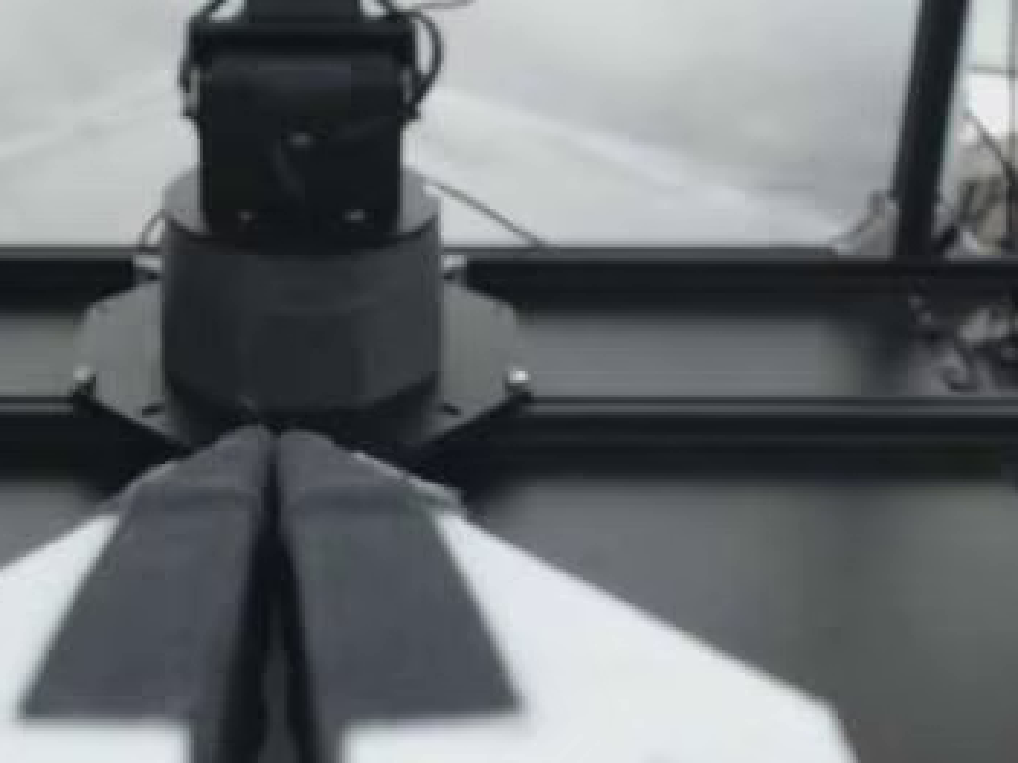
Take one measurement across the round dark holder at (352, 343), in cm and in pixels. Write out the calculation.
Actual span: about 19.5 cm
Edges: (89, 313), (515, 319)
Span in the image = sqrt((515 - 89)^2 + (319 - 313)^2) = 426 px
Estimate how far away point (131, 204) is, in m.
1.022
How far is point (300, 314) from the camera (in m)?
0.756
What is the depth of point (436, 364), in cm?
80.5
